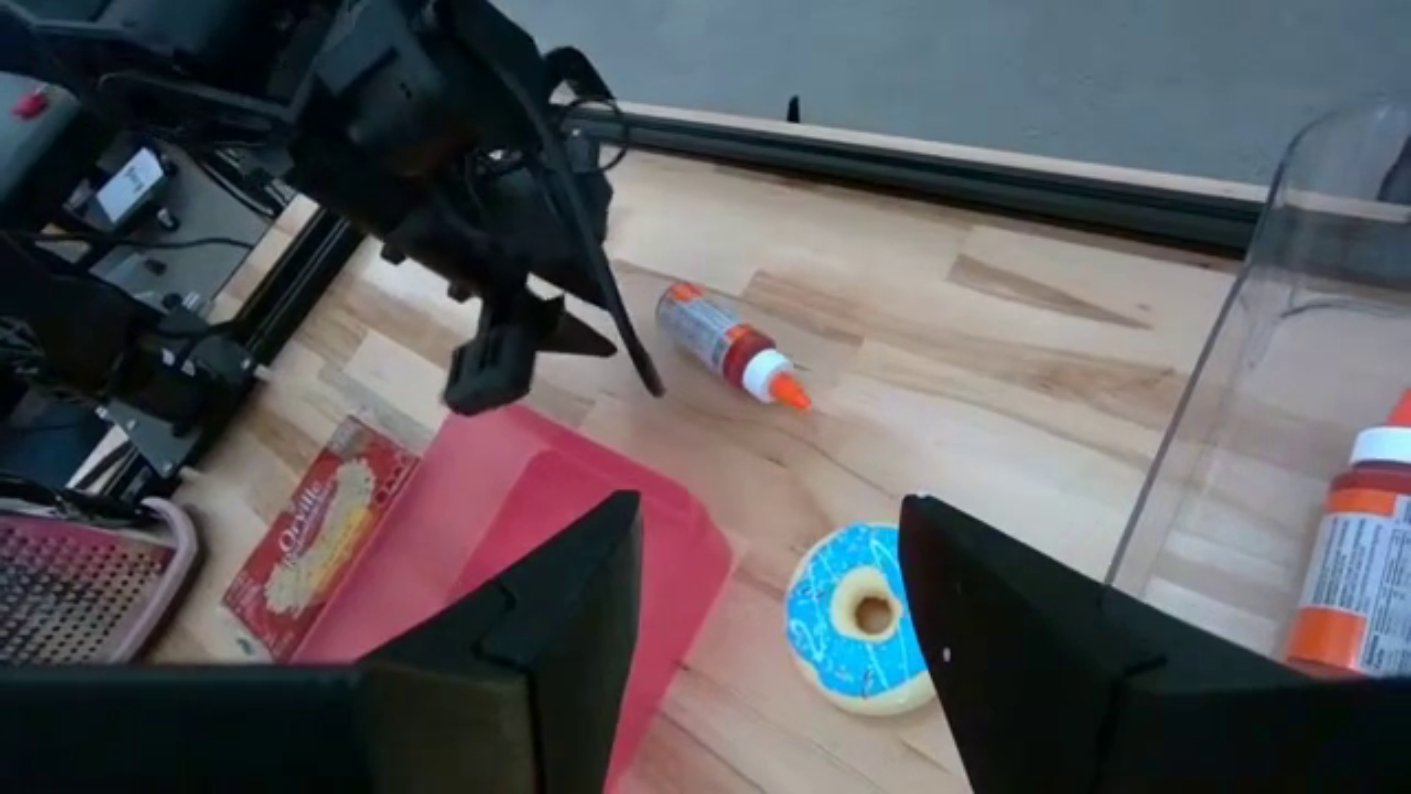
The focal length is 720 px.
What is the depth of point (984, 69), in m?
1.614
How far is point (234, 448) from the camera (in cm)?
63.0
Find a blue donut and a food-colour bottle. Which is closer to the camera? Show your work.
Blue donut: at (865, 669), depth ≈ 30.2 cm
Food-colour bottle: at (702, 327), depth ≈ 42.3 cm
Compare the depths: 30.2 < 42.3
Closer: blue donut
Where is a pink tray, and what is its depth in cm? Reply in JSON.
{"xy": [512, 475], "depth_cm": 46.7}
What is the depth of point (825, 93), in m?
1.809
